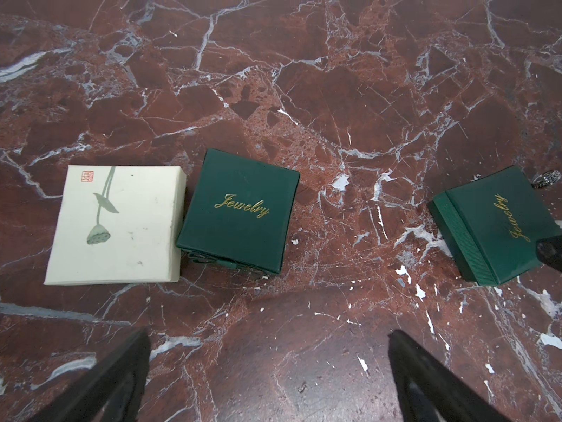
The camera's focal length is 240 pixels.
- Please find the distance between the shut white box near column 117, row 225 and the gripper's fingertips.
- 15.1 cm.
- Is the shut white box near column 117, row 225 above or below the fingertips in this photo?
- Above.
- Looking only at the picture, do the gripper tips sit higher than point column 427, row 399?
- Yes.
